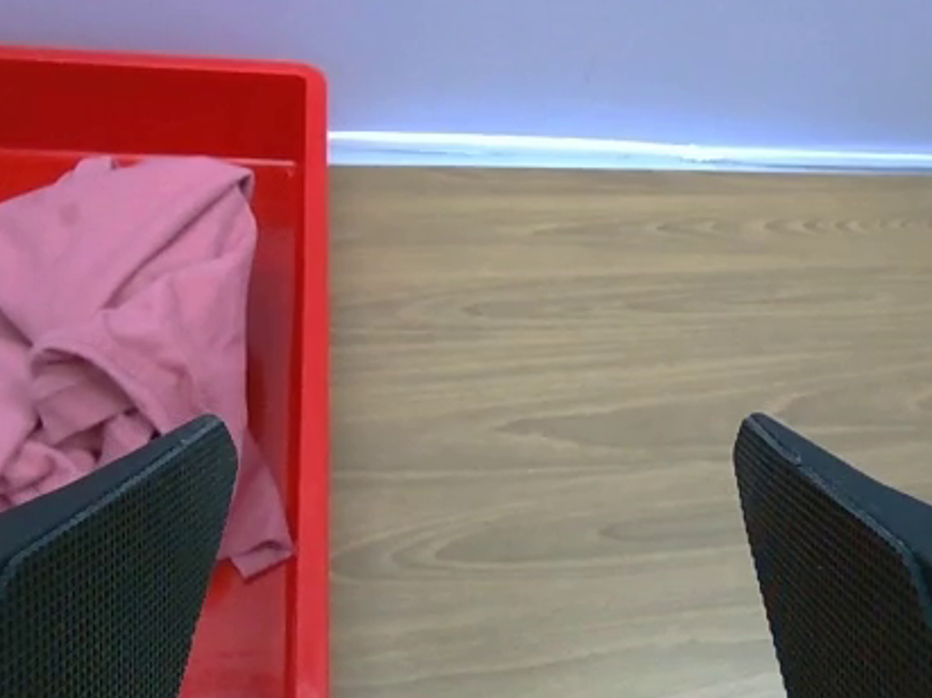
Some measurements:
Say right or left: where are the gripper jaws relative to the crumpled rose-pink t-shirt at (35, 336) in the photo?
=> right
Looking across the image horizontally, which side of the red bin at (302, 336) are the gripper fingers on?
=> right
